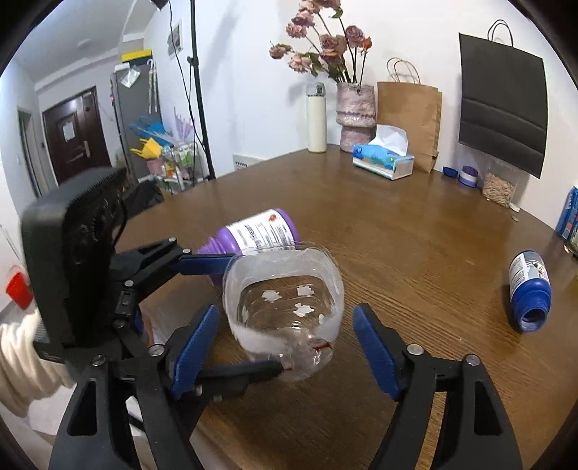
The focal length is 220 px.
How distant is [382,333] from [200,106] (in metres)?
1.005

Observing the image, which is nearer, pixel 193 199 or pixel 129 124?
pixel 193 199

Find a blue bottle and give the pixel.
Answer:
(529, 289)

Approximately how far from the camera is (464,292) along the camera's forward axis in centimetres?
19.6

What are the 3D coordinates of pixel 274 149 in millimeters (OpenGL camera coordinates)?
(-59, 496, -1076)

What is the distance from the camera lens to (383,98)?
1.752 feet

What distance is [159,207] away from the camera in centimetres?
43.0

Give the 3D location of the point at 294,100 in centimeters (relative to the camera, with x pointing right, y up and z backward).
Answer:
(4.1, 63.7, -82.8)

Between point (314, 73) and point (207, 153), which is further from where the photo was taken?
point (207, 153)

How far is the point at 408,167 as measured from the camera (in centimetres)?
47.1

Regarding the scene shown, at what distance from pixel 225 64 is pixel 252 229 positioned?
1335 mm

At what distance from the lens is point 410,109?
1.579 ft

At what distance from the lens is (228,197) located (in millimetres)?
430

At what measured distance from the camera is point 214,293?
230mm

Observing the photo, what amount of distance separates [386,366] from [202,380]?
0.082 metres

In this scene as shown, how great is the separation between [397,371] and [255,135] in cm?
126.7

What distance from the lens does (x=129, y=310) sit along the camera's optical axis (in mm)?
102

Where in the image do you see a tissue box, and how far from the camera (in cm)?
(384,163), 45.6 cm

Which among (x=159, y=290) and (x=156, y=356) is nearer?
(x=156, y=356)
